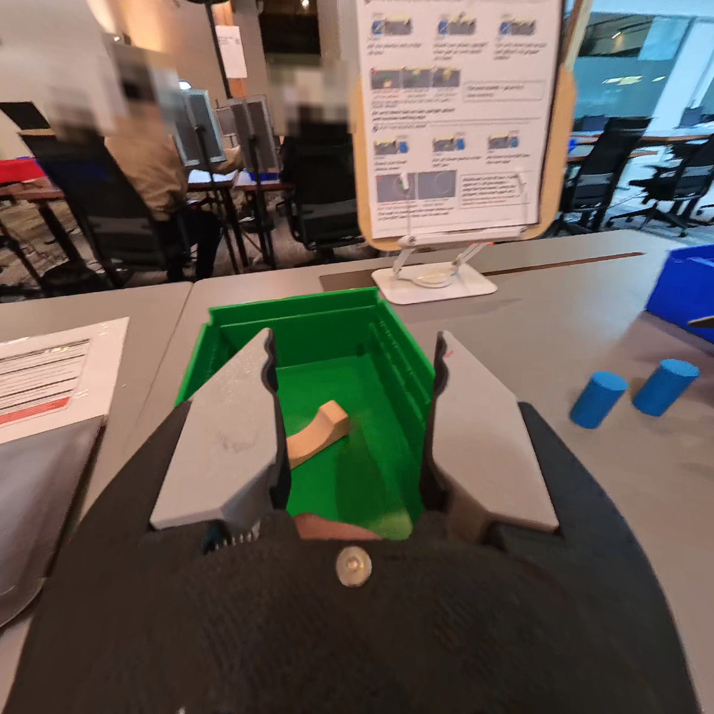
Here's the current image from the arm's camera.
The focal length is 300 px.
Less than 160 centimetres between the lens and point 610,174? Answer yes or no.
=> no
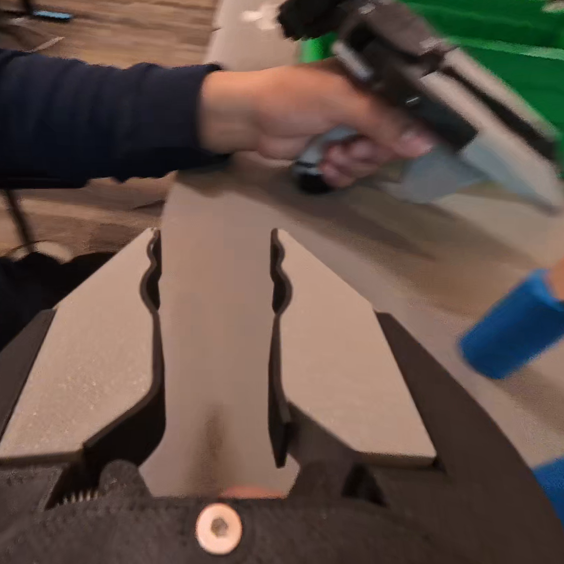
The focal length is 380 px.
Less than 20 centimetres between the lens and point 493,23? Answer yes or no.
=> no
